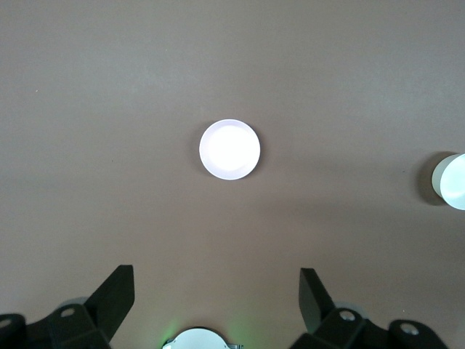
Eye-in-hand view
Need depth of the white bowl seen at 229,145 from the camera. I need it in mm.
approximately 588 mm
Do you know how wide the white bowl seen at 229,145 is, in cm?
approximately 12.2 cm
